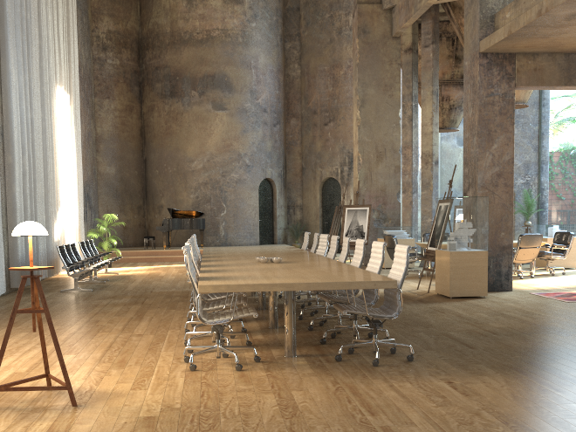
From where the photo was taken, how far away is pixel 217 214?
83.9 ft

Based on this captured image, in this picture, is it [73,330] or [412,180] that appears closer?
[73,330]

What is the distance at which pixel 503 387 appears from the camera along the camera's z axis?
18.4 ft

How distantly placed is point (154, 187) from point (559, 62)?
16.4m

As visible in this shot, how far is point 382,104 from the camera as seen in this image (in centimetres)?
1957

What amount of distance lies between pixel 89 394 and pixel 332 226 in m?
14.3

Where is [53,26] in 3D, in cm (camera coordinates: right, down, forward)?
(-537, -431, 1793)

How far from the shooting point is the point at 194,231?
2560cm

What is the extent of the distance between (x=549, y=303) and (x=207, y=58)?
1716 cm

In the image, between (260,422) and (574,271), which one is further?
(574,271)

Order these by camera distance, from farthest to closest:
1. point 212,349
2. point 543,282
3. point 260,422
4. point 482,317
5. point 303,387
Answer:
point 543,282 → point 482,317 → point 212,349 → point 303,387 → point 260,422

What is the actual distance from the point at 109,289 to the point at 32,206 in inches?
93.2

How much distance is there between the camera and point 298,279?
6.39m

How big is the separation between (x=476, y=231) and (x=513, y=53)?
140ft

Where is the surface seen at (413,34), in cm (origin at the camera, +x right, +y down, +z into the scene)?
(326, -470, 2064)

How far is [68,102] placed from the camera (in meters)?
19.5

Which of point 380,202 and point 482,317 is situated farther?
point 380,202

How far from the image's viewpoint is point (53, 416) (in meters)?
4.91

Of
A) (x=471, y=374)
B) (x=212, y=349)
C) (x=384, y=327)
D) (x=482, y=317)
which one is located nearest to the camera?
(x=471, y=374)

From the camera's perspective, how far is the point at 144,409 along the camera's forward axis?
508 cm

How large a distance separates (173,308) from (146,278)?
5731 millimetres

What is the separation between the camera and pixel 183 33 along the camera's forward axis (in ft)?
84.2

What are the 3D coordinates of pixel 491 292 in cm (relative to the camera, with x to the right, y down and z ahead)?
(332, 126, 1251)
